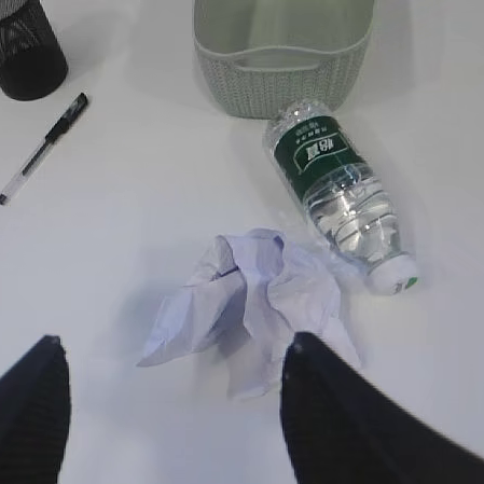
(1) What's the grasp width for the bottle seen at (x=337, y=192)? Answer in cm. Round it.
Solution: To fit around the bottle seen at (x=337, y=192), the fingers should spread 6 cm.
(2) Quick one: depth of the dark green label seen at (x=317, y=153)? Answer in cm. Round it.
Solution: In camera coordinates, the dark green label seen at (x=317, y=153) has a depth of 41 cm.
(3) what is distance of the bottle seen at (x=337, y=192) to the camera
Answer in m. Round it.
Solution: The range from the camera to the bottle seen at (x=337, y=192) is 0.40 m.
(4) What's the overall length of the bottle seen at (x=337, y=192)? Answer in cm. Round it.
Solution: The estimate for the length of the bottle seen at (x=337, y=192) is 17 cm.
